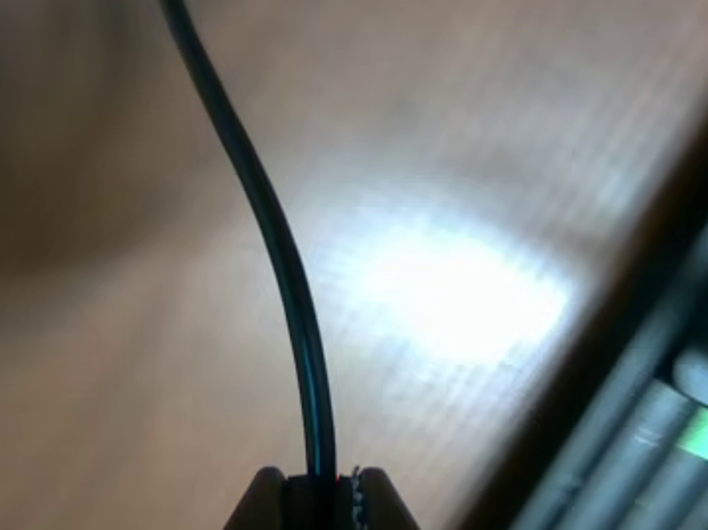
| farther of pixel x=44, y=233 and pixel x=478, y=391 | Pixel x=478, y=391 |
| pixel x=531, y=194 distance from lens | 0.189m |
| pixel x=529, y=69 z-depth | 0.179m |
